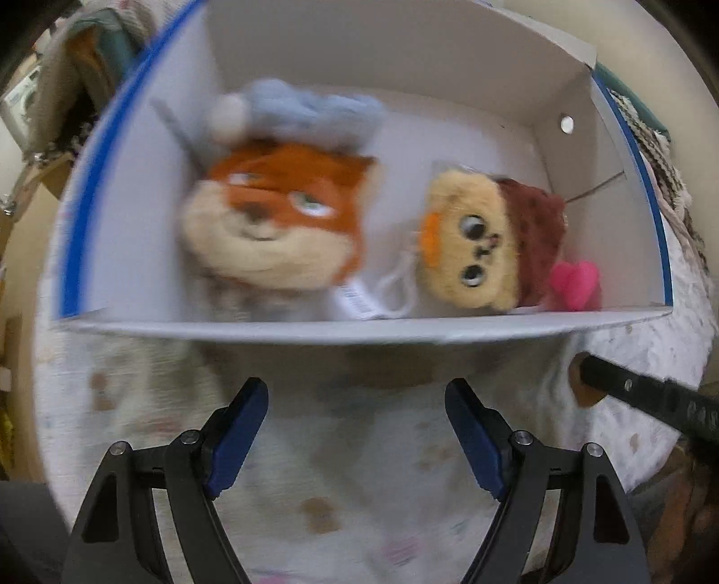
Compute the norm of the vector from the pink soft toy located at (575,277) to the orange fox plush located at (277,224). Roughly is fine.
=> around 9 inches
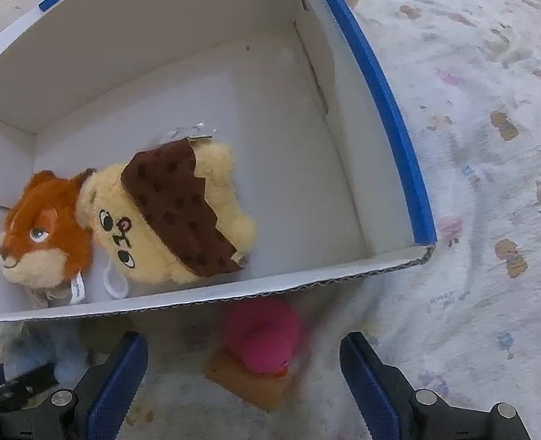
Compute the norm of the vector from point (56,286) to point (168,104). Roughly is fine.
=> around 7 inches
